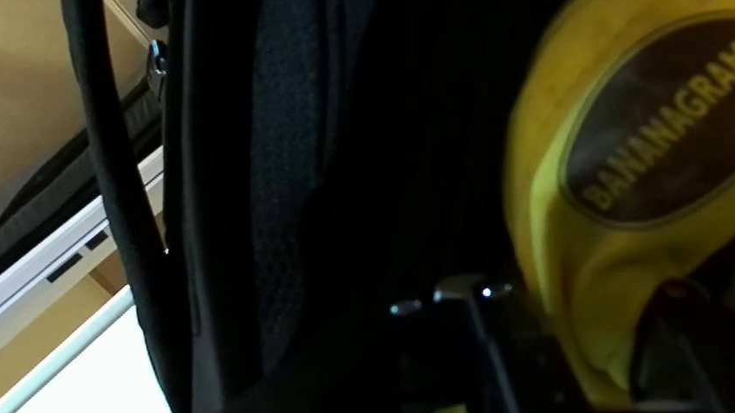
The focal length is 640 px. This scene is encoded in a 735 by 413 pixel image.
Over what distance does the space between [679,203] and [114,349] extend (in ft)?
2.019

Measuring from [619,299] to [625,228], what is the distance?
0.59 inches

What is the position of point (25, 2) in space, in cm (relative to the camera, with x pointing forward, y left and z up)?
(208.0, 103.3, 62.4)

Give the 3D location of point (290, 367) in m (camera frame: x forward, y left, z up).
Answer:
(0.104, 0.012, -0.026)

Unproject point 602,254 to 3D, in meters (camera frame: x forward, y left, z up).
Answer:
(0.128, -0.049, -0.010)

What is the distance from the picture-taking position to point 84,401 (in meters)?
0.585

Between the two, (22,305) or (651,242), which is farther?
(22,305)

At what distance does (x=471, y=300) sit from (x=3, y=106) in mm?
2228

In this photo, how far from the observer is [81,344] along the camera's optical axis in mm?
701

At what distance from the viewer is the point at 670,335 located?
0.341 ft

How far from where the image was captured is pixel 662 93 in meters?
0.123

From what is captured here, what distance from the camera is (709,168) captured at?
124 mm

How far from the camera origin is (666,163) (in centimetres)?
12.4

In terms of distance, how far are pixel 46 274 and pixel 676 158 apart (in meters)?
1.742

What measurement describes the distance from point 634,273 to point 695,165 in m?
0.025

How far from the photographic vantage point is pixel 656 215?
0.126 meters

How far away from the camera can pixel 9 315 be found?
1589mm

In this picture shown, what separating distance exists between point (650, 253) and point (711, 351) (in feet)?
0.118

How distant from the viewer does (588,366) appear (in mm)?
133
